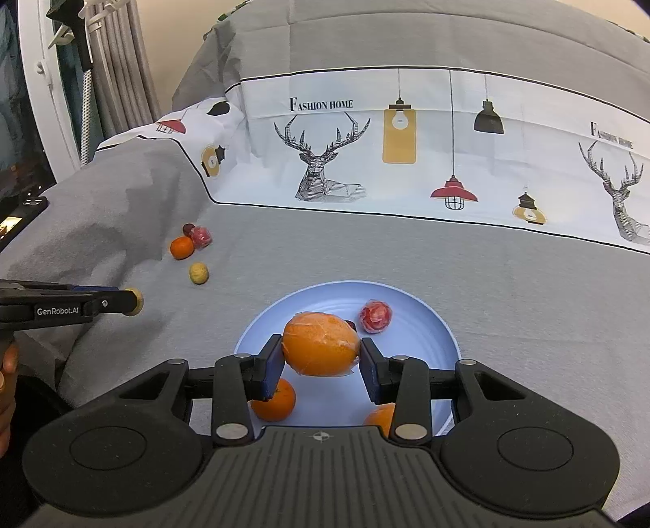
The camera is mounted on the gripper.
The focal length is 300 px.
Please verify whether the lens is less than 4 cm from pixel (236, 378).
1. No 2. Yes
1. No
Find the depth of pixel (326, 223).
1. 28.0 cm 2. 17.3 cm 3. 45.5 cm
3. 45.5 cm
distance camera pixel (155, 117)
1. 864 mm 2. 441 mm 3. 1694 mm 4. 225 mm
1. 864 mm
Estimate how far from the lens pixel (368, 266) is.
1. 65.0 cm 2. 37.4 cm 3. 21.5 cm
2. 37.4 cm
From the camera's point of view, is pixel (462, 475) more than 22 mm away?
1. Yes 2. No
1. Yes
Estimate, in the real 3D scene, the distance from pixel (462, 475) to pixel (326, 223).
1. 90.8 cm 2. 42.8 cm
2. 42.8 cm
